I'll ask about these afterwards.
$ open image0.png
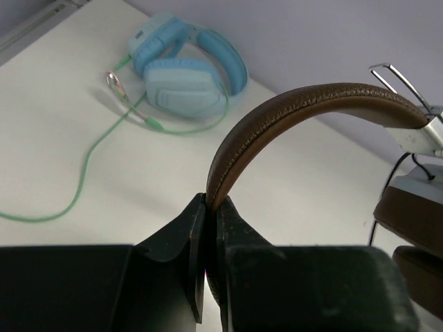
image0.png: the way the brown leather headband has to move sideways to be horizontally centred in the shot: left.
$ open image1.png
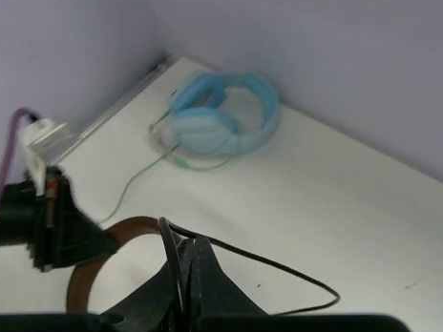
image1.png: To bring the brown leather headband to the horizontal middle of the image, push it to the right.
